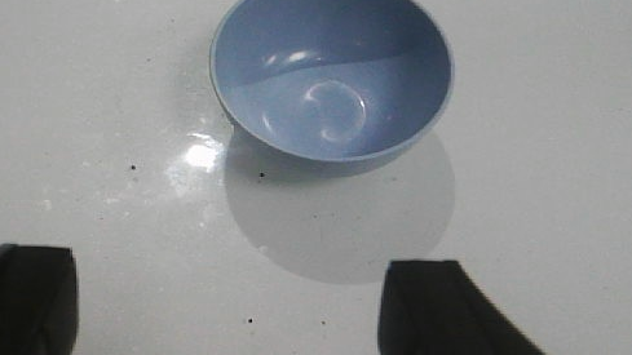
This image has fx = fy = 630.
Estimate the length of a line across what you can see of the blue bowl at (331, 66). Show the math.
Physical span ~ 13.2 cm
Edge pixels: (211, 67), (450, 67)
Apparent span = 450 - 211 = 239 px
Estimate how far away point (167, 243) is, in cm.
35.8
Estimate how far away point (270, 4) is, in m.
0.395
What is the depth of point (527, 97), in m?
0.404
